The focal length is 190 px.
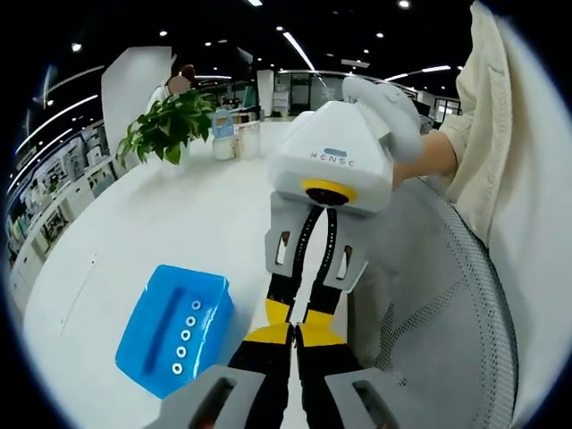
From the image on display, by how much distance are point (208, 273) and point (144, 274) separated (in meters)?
0.179

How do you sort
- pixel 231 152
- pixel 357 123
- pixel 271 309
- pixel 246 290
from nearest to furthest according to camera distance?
pixel 357 123, pixel 271 309, pixel 246 290, pixel 231 152

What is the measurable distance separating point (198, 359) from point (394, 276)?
0.264 metres

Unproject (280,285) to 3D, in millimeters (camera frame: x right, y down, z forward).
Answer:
(-13, 42, 141)

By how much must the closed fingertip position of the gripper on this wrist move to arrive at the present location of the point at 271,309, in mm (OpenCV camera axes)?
(-24, 4, 26)

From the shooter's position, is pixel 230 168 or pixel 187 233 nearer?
pixel 187 233

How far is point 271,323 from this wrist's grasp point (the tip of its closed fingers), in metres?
0.040

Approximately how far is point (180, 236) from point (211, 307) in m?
0.192

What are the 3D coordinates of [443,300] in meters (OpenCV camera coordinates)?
(0.169, 0.080, 0.158)

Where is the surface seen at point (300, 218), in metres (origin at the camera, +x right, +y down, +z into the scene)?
(0.003, -0.009, 0.139)

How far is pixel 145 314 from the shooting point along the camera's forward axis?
16.8 cm

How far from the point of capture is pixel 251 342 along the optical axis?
7.9 cm

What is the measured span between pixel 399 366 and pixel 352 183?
0.231m

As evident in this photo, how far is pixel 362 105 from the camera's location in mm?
75

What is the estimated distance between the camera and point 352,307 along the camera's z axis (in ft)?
0.840

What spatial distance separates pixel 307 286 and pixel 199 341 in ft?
0.559

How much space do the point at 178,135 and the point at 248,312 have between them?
1.857ft

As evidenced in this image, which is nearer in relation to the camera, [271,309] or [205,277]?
[271,309]

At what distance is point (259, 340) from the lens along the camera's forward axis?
8.2 centimetres

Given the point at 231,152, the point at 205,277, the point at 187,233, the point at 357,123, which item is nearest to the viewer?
the point at 357,123

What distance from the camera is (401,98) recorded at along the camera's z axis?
0.066 metres

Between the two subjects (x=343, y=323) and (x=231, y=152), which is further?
(x=231, y=152)

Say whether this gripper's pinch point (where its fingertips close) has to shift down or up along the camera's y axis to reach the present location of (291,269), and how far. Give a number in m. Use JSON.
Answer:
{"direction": "up", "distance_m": 0.030}

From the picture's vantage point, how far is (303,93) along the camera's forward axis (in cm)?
467.0

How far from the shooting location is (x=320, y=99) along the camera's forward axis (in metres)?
4.751

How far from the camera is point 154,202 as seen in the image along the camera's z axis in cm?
44.4

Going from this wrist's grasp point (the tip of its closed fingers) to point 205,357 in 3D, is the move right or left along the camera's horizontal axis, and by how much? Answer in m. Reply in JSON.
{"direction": "left", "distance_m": 0.097}
